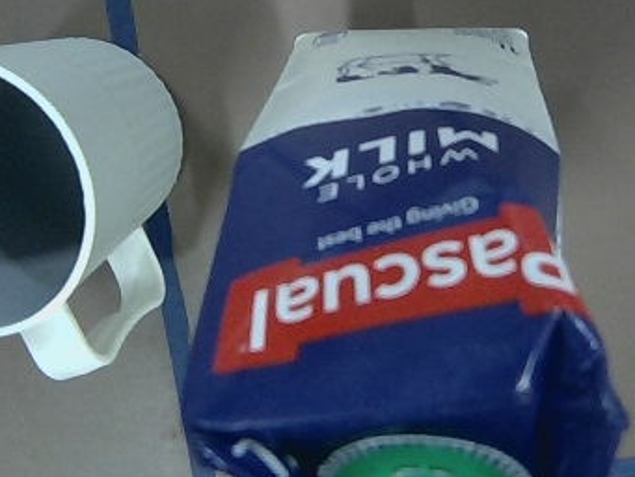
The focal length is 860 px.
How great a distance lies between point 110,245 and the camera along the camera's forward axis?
0.881ft

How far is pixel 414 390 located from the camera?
0.396ft

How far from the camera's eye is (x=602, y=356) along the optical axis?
120 mm

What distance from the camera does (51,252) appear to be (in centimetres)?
32.0

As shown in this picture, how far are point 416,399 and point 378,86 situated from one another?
0.316 feet

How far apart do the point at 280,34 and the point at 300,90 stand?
0.361ft

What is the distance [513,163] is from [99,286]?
0.772 feet

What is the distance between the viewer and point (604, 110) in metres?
0.304

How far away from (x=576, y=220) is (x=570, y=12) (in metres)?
0.077

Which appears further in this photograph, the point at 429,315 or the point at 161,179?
the point at 161,179

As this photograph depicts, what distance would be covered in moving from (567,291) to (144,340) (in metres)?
0.259

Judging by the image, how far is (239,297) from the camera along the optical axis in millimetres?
143

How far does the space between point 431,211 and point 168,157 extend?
7.32 inches

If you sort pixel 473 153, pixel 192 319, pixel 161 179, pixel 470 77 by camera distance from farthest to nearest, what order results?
pixel 192 319, pixel 161 179, pixel 470 77, pixel 473 153

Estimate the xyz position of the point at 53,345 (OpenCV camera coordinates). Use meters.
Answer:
(-0.080, 0.032, 0.269)

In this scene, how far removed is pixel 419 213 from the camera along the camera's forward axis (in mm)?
145

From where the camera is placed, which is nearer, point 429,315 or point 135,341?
point 429,315

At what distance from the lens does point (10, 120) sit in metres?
0.320

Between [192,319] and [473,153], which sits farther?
[192,319]

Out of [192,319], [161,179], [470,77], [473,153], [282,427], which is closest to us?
[282,427]

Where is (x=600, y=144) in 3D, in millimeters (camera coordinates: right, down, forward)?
(103, -34, 308)

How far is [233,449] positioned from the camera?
0.415 feet

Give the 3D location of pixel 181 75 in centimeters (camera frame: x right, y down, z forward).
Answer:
(-5.1, -6.2, 32.3)
